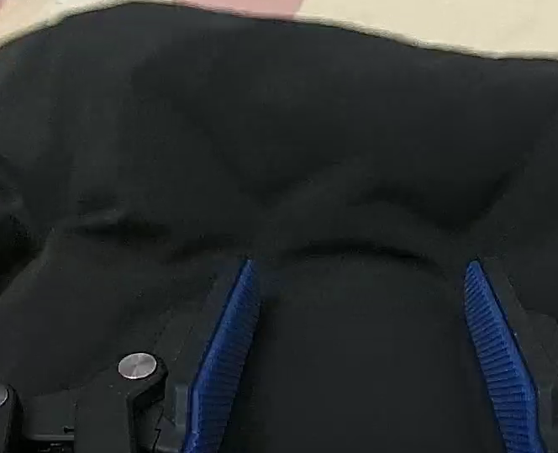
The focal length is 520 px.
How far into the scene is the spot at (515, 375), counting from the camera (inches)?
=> 3.1 inches
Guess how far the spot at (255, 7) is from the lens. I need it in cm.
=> 42.5 centimetres
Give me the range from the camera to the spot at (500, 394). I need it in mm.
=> 84 millimetres
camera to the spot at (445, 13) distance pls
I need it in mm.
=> 331 millimetres
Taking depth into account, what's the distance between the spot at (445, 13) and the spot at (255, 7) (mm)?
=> 175 millimetres
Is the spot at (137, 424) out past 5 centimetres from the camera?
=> yep
